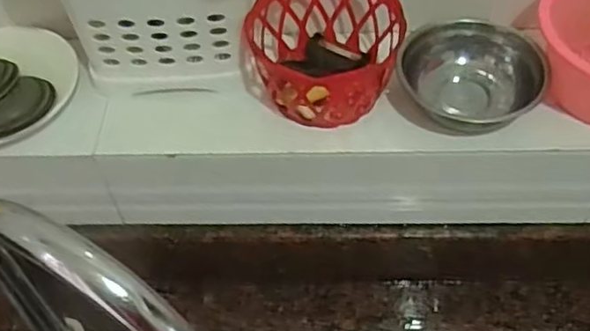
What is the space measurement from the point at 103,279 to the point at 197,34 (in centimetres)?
25.7

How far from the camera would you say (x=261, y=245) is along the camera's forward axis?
62.6cm

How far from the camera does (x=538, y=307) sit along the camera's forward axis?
64.9cm

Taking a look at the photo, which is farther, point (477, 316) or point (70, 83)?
point (477, 316)

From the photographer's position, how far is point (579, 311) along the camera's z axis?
64.6cm

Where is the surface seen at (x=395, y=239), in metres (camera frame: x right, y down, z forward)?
(0.098, 0.072, 0.618)

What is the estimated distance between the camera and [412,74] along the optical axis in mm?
570

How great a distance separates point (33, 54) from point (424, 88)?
363 mm

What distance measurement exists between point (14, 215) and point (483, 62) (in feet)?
1.32

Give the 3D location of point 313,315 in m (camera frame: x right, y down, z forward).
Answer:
(0.020, 0.157, 0.659)

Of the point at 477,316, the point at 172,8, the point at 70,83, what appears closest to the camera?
the point at 172,8

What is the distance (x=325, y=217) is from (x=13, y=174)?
0.30 metres

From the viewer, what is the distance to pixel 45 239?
344 millimetres

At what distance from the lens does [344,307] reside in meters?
0.66

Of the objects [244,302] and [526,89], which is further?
[244,302]

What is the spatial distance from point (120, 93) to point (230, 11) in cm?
13.8

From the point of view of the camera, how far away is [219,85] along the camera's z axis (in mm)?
590

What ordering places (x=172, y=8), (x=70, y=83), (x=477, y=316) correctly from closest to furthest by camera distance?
(x=172, y=8) → (x=70, y=83) → (x=477, y=316)

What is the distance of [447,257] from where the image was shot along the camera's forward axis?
2.040ft

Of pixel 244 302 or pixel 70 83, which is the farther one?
pixel 244 302

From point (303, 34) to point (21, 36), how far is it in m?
0.27

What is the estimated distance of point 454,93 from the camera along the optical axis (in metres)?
0.57

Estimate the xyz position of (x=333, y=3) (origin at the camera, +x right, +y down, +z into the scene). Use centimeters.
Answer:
(3.5, -15.1, 59.2)
